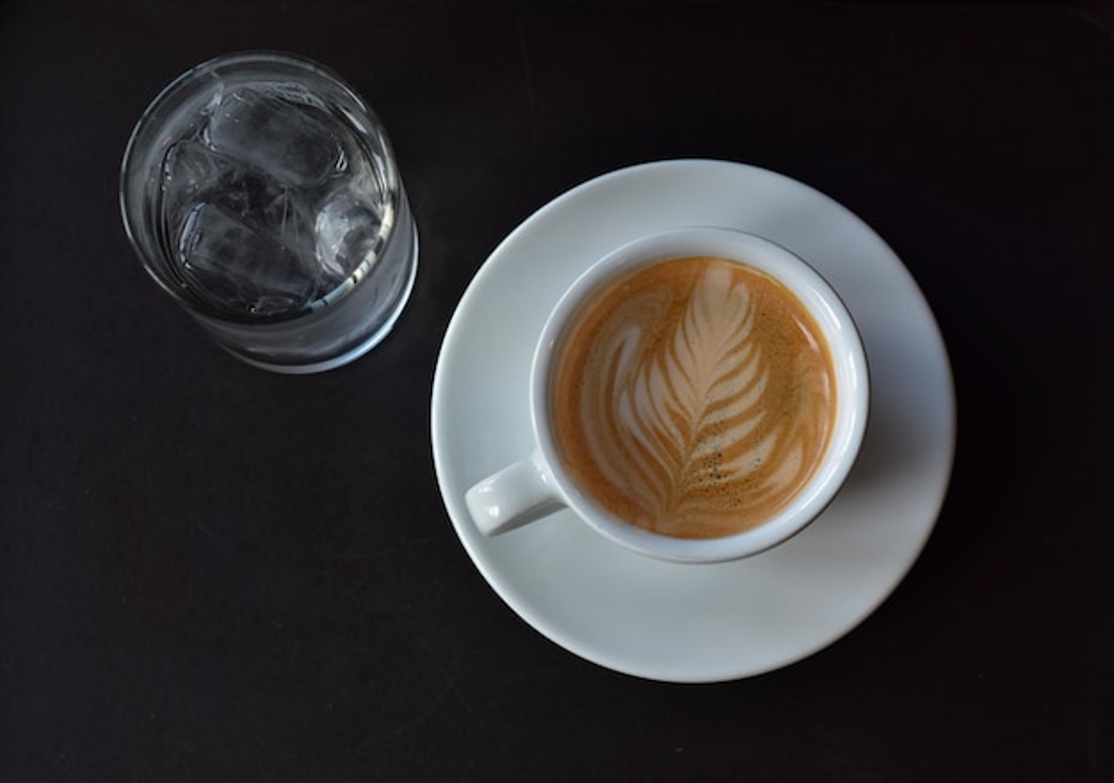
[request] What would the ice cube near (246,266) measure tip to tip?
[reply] ~4.3 centimetres.
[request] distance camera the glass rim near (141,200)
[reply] ~54.4 centimetres.
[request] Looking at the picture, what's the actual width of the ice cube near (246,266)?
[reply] ~2.5 centimetres.
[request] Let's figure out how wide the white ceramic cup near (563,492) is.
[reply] ~8.4 centimetres.
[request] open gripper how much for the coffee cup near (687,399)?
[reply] ~8.9 centimetres.
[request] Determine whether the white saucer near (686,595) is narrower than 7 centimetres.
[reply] No.
